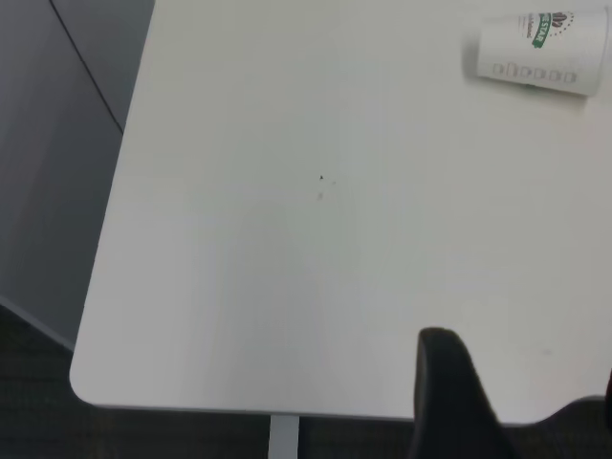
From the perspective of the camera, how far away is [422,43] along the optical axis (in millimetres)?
662

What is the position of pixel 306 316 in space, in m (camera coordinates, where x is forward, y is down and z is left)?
(0.530, 0.073, 0.006)

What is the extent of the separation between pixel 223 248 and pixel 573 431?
108.7 centimetres

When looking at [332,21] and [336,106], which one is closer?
[336,106]

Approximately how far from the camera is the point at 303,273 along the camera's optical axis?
548mm

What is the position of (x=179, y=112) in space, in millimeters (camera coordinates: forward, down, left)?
(638, -135, 145)

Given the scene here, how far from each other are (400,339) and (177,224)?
0.243 metres

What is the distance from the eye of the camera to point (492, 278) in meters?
0.536

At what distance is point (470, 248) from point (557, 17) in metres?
0.239

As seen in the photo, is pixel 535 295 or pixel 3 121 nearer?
pixel 535 295

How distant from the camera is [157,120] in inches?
25.00

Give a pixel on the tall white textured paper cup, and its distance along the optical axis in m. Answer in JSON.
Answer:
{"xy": [537, 53], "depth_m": 0.577}

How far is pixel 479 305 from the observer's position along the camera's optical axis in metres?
0.526

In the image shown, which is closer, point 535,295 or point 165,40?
point 535,295

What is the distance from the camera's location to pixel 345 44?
667 mm

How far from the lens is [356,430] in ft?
4.373

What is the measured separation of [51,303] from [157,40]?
0.526 m

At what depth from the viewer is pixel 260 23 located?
68.9cm
